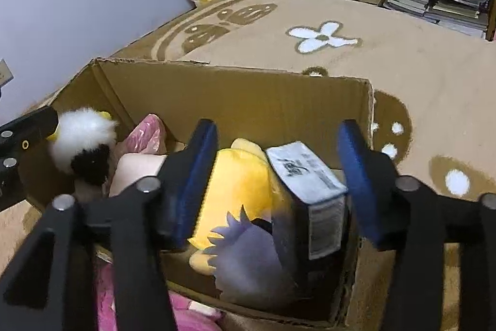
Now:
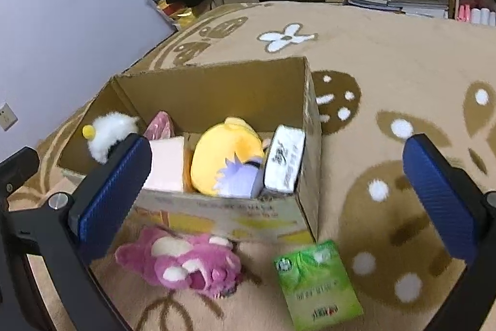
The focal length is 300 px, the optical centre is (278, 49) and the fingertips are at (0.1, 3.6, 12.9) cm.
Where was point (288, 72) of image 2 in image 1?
[334, 94]
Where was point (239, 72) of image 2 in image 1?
[263, 82]
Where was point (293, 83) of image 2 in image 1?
[340, 110]
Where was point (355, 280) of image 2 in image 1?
out of view
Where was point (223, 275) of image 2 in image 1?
out of view
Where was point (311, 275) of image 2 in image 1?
out of view
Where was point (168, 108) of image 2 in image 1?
[161, 110]
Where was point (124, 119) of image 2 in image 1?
[97, 122]
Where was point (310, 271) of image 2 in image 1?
out of view
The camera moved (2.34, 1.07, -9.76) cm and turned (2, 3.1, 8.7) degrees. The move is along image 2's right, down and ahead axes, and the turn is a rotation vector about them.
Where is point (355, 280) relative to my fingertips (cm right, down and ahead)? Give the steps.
Match in image 1: out of view, so can't triangulate
Depth by eye ≈ 19.3 cm
Right of the camera ≈ 6.5 cm
Down from the camera ≈ 19.6 cm
From the fingertips = (right, down, depth) - fingertips = (6.5, 19.6, 19.3) - (0.1, 3.6, 12.9) = (6.4, 16.0, 6.4) cm
Would the fingertips close on that exact spot? no
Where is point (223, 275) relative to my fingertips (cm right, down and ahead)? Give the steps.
Match in image 1: out of view, so can't triangulate
Depth by eye ≈ 19.1 cm
Right of the camera ≈ -4.5 cm
Down from the camera ≈ 18.5 cm
From the fingertips = (right, down, depth) - fingertips = (-4.5, 18.5, 19.1) - (0.1, 3.6, 12.9) = (-4.6, 14.9, 6.2) cm
Would the fingertips close on that exact spot? no
